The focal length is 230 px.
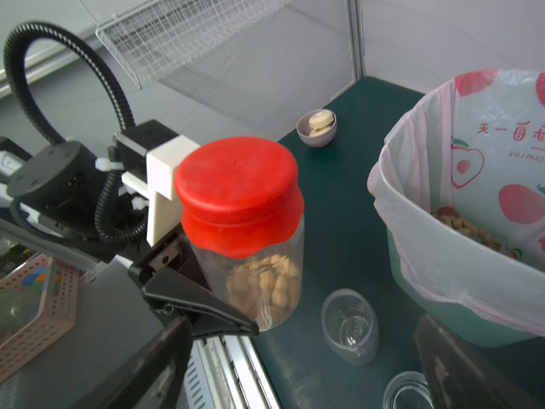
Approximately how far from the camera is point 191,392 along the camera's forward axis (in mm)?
408

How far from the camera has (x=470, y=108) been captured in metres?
0.254

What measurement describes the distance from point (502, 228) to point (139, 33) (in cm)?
73.3

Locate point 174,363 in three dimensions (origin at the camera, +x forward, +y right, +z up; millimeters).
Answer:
(92, -35, -55)

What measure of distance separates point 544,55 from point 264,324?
689 millimetres

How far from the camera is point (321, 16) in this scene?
0.684 meters

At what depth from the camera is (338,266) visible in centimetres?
44.7

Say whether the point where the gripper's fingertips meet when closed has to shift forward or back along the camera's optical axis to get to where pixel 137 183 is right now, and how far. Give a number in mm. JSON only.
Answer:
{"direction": "forward", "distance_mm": 81}

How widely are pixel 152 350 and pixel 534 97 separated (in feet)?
1.246

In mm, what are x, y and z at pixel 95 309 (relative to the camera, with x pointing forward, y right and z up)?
(619, -419, -236)

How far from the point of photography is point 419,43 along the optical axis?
58.5 centimetres

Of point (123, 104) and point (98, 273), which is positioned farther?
point (98, 273)

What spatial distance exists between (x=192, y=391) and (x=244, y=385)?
89 mm

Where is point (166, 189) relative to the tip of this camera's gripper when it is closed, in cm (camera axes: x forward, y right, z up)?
(5.7, -7.8, 5.8)

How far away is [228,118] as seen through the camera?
714 mm

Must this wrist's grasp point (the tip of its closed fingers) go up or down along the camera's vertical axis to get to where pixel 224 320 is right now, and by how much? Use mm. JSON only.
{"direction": "down", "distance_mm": 27}

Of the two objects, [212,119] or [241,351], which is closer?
[241,351]

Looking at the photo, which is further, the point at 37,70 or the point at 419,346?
the point at 37,70

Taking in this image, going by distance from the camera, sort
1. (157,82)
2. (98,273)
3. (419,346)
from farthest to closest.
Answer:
(98,273) > (157,82) > (419,346)

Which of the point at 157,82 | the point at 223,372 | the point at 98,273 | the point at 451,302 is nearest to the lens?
the point at 451,302

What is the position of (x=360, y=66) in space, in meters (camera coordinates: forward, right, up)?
(0.802, 0.326, 0.477)

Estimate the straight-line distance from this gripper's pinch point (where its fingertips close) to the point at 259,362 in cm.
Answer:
36.7

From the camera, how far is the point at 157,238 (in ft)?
0.625

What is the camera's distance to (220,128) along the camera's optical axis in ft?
2.361

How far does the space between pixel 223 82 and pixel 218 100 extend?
0.047 metres

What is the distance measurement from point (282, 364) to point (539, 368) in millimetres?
358

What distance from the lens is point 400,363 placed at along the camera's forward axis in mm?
327
